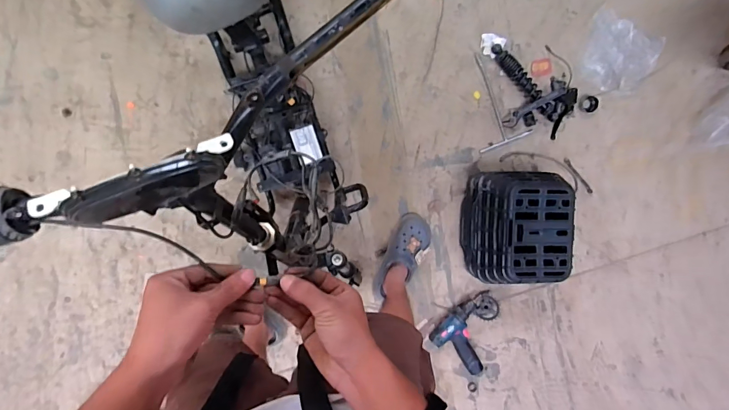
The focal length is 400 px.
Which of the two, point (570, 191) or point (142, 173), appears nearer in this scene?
point (142, 173)

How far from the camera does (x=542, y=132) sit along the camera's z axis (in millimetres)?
1237

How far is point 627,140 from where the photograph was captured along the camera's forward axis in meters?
1.262

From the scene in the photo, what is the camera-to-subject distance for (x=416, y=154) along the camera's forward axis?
1.211 m

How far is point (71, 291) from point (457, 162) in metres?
1.215

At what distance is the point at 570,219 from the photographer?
103.2cm

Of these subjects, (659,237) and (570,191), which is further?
(659,237)

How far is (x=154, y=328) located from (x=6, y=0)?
1.313 m

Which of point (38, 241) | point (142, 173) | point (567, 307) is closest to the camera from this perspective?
point (142, 173)

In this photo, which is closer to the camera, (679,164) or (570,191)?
(570,191)

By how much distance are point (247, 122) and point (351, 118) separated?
83.7 centimetres

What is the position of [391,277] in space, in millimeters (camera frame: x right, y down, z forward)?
(77, 208, 1133)

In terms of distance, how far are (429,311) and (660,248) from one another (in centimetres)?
80.9

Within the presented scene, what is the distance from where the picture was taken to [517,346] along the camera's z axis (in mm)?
1277

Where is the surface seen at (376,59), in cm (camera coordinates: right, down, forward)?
(3.5, -43.5, 118.0)

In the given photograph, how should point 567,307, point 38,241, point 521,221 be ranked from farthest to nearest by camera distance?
point 567,307 > point 38,241 > point 521,221

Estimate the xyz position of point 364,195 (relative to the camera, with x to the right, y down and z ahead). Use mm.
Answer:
(0, -23, 982)

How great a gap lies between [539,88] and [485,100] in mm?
164

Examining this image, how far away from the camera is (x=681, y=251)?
51.74 inches

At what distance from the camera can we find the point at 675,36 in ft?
4.048

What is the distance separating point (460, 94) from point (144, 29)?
950 millimetres

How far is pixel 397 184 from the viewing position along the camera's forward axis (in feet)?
3.986

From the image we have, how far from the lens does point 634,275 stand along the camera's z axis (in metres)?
1.320
